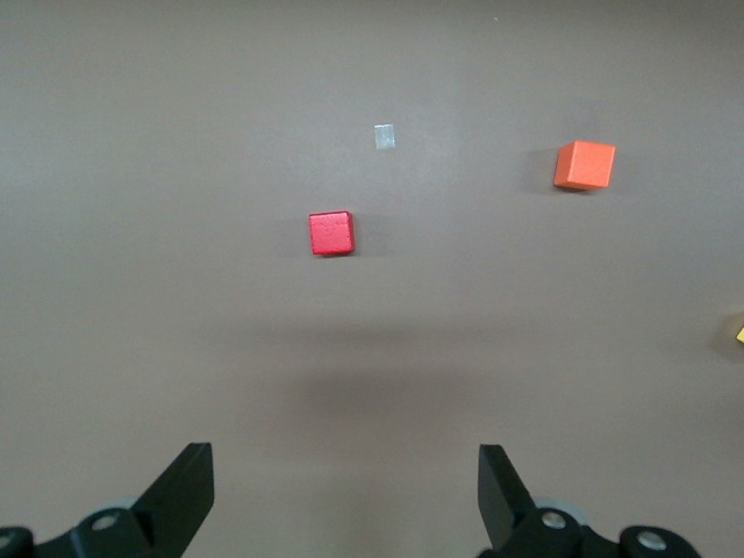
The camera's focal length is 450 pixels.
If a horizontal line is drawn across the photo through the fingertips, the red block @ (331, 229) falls above it.
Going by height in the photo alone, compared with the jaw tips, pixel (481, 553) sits lower.
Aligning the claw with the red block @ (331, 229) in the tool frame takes 43 mm to the left and 94 mm up.
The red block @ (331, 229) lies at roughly 540 mm from the camera.
